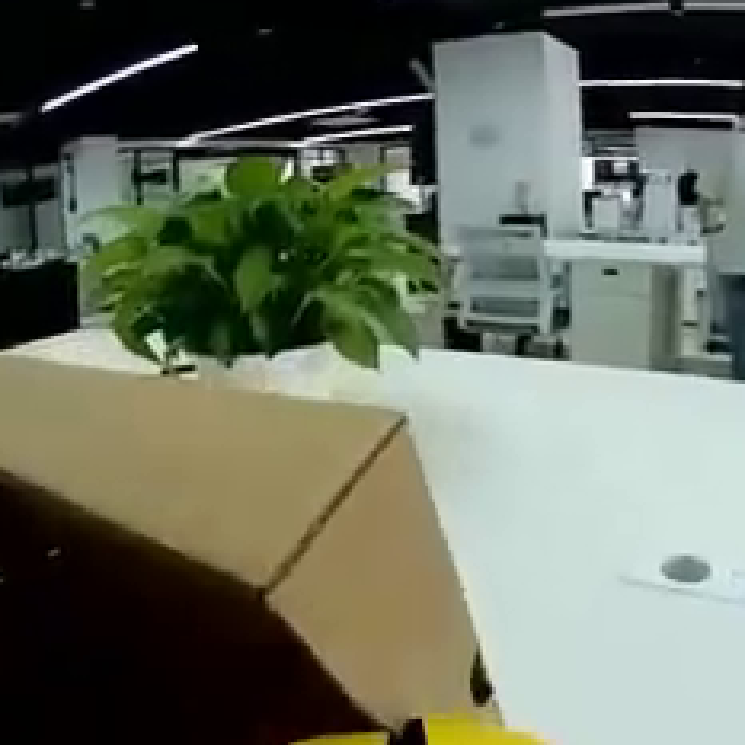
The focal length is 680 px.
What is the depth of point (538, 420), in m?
0.831
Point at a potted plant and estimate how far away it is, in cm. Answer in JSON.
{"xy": [270, 263], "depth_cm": 60.5}
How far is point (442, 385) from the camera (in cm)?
100.0
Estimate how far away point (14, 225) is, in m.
5.634
